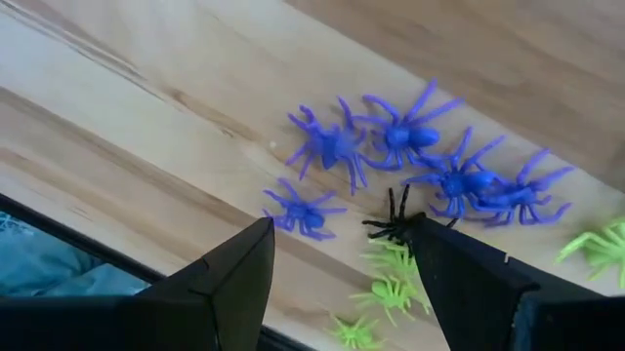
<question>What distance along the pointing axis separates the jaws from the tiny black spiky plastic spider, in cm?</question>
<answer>roughly 0.9 cm</answer>
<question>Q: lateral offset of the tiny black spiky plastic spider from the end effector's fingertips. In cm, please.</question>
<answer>1.8 cm right</answer>
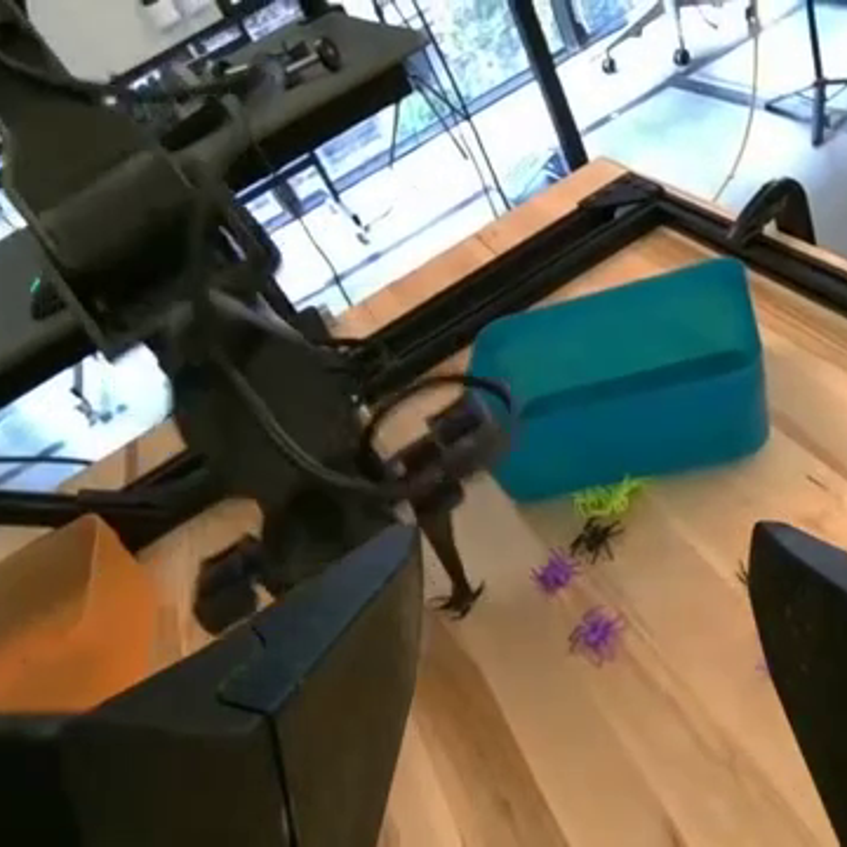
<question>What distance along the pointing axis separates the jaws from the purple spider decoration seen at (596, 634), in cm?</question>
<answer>roughly 24.5 cm</answer>
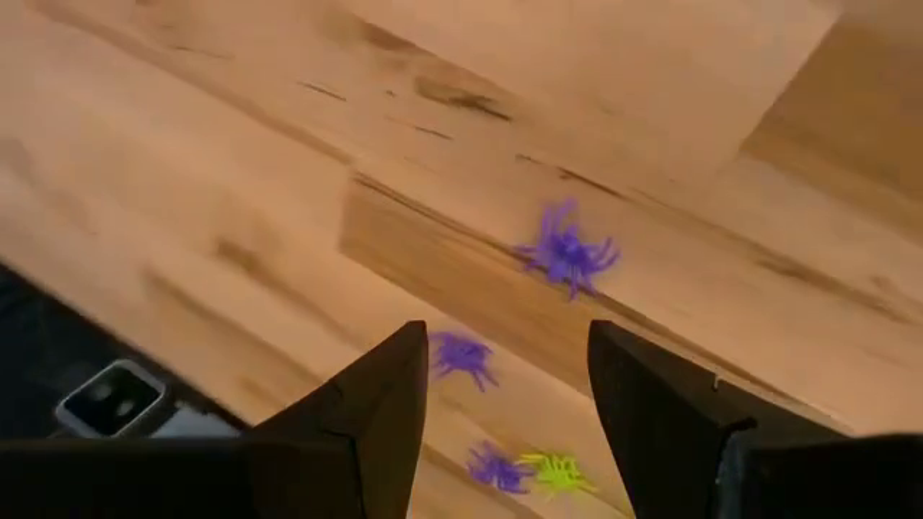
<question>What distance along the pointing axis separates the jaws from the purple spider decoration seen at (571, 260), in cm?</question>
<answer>roughly 4.3 cm</answer>
